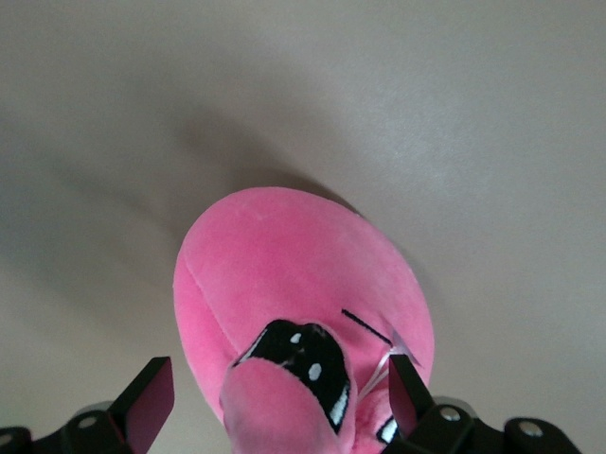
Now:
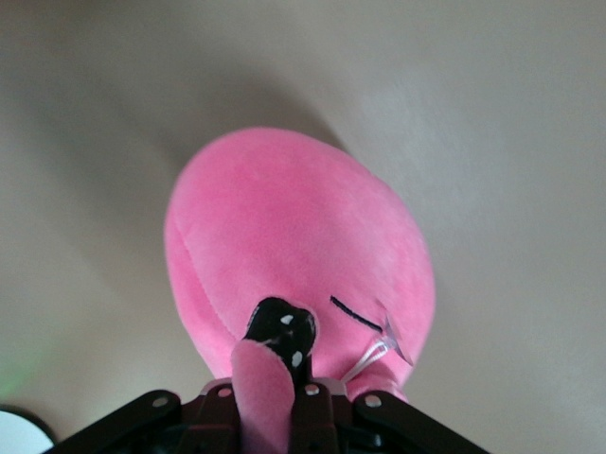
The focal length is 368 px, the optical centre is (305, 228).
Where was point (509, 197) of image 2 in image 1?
[505, 88]
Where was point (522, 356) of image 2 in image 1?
[576, 308]
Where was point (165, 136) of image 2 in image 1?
[33, 118]
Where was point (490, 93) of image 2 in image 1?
out of view
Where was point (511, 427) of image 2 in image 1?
[585, 408]
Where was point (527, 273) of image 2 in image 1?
[556, 192]
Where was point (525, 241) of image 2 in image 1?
[542, 147]
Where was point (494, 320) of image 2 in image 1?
[526, 267]
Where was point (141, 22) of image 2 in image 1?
out of view
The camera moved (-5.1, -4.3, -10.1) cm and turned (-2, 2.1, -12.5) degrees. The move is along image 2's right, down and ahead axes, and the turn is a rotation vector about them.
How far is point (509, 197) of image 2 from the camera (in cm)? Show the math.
Same point in image 1: (505, 88)
Lens distortion: small
Without the rotation = (505, 88) rotated by (2, -2.1, 12.5) degrees = (517, 121)
Disparity in y = 121 - 197 = -76 px
Pixels from centre = 121 - 228 = -107 px
Depth = (focal length * move down - pixels from centre * move ahead) / disparity = (368 * (-4.3) - (-107) * (-10.1)) / (-76) = (-1582.4 - 1080.7) / (-76) = -2663.1 / (-76) = 35.0 cm
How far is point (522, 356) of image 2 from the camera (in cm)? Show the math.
Same point in image 1: (576, 308)
Lens distortion: small
Without the rotation = (576, 308) rotated by (2, -2.1, 12.5) degrees = (532, 346)
Disparity in x = 532 - 522 = 10 px
Pixels from centre = 532 - 305 = 227 px
Depth = (focal length * move right - pixels from centre * move ahead) / disparity = (368 * (-5.1) - 227 * (-10.1)) / 10 = (-1876.8 - (-2292.7)) / 10 = 415.9 / 10 = 41.6 cm
